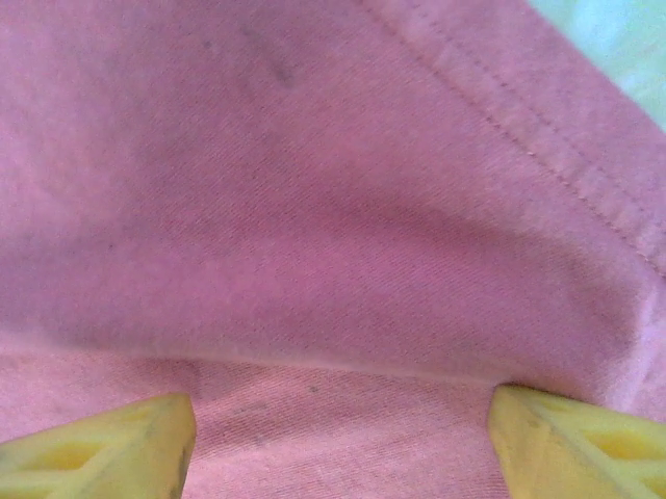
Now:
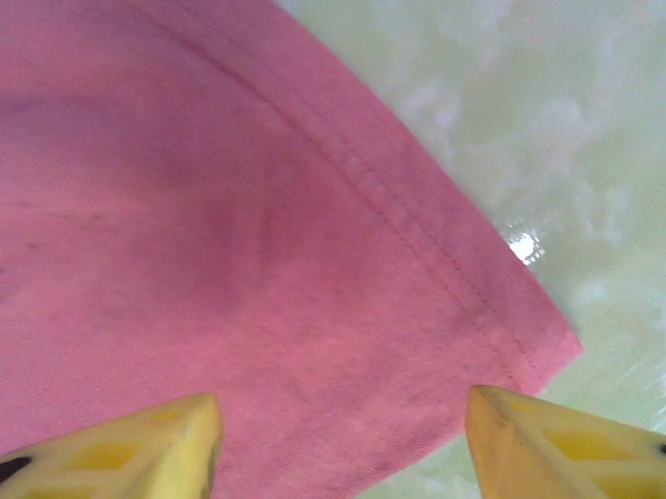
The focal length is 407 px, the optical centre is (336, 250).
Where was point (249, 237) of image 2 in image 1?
hidden
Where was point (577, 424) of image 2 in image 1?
on the gripper
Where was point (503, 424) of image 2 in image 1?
on the gripper
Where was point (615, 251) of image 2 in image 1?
out of view
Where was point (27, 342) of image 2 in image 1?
[256, 480]
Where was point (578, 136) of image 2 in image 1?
out of view
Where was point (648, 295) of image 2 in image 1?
out of view
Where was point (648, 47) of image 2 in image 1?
out of view
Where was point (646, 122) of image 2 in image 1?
out of view
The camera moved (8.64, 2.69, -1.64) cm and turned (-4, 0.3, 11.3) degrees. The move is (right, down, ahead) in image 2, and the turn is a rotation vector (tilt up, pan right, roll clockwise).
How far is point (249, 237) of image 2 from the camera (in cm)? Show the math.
Same point in image 1: hidden, so can't triangulate
Depth by eye ≈ 11.1 cm
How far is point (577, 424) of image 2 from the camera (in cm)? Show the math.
Same point in image 1: it moves with the camera, so can't triangulate
Depth by eye ≈ 7.1 cm
